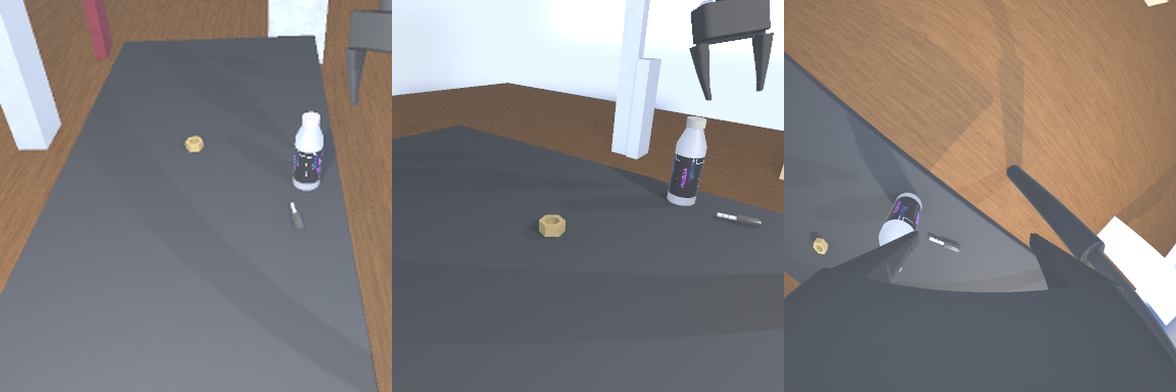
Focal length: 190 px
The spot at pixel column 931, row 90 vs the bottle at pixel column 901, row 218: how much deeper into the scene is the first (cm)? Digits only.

58.5

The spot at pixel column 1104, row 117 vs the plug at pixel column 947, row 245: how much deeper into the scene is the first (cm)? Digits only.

66.2

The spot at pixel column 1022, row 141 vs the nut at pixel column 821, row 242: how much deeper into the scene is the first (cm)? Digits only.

70.7

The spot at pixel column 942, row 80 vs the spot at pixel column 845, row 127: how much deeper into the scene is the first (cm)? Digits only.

56.8

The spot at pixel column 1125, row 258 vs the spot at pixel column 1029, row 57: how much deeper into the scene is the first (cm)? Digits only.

31.5

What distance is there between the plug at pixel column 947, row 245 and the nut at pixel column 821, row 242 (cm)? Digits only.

28.5

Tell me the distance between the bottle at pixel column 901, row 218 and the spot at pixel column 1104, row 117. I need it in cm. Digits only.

134.4

